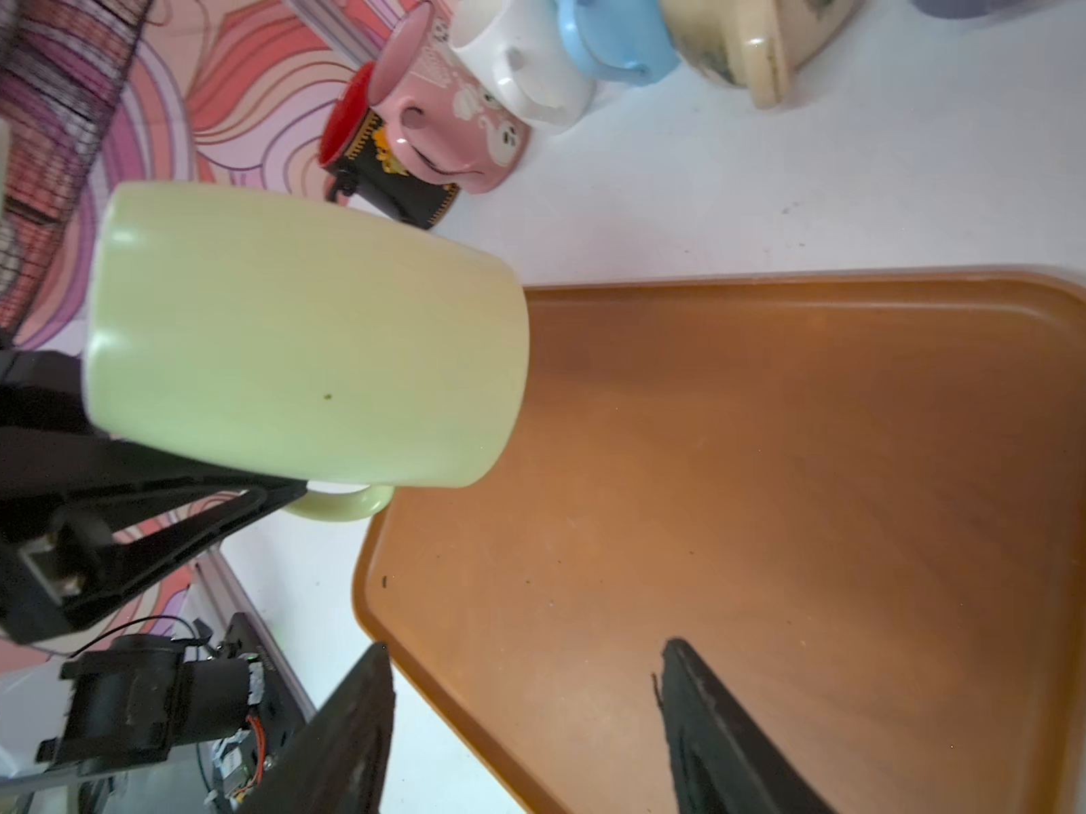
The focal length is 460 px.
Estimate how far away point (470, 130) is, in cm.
38.4
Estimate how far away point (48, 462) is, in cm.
12.7
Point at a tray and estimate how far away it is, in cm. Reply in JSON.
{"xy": [811, 492], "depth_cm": 20.0}
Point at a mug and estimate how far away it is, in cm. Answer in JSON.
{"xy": [302, 339], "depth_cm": 11.6}
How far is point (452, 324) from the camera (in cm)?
13.7
